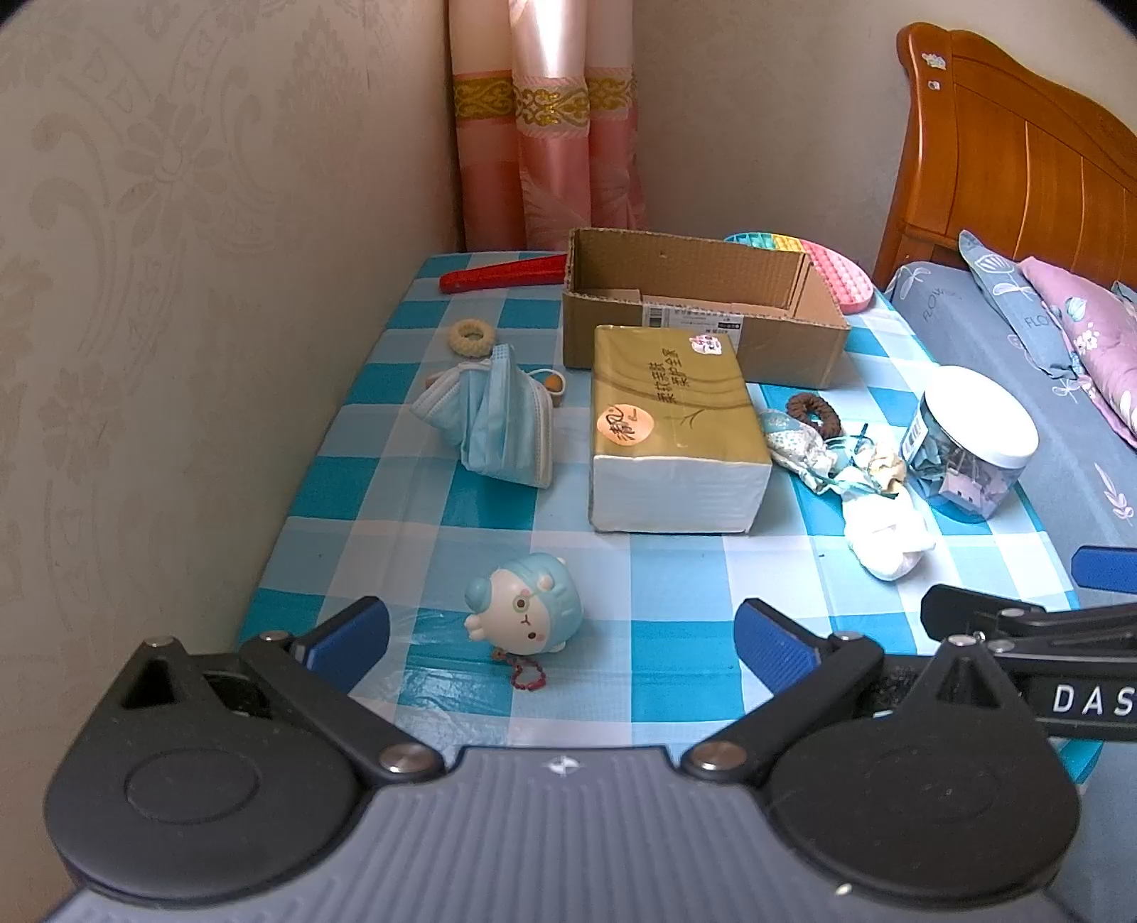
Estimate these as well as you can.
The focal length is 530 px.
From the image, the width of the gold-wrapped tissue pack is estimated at 3.7 in.
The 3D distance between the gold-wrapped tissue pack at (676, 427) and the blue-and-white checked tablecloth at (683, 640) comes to 4.4 in.
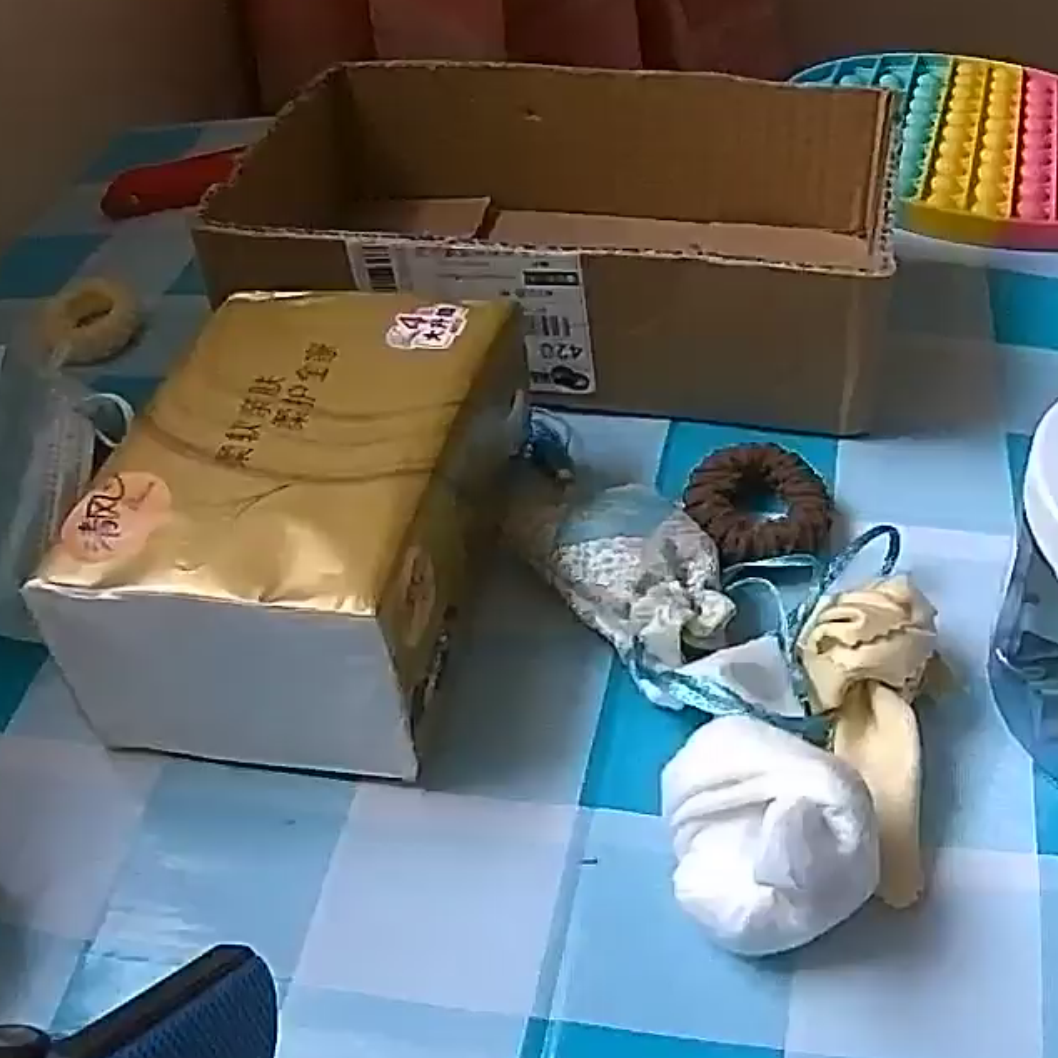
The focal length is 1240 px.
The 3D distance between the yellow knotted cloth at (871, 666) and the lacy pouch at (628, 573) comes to 2.7 in.
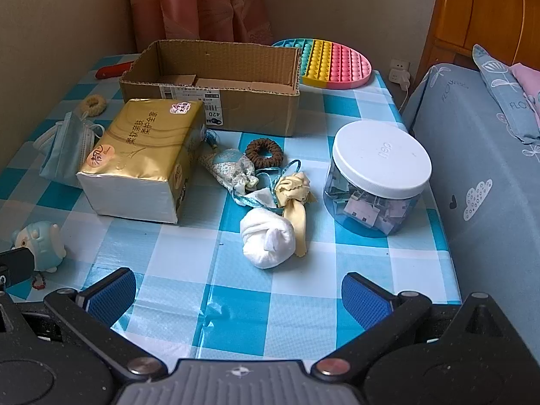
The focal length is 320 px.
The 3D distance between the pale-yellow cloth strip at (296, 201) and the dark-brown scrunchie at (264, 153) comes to 3.8 in.
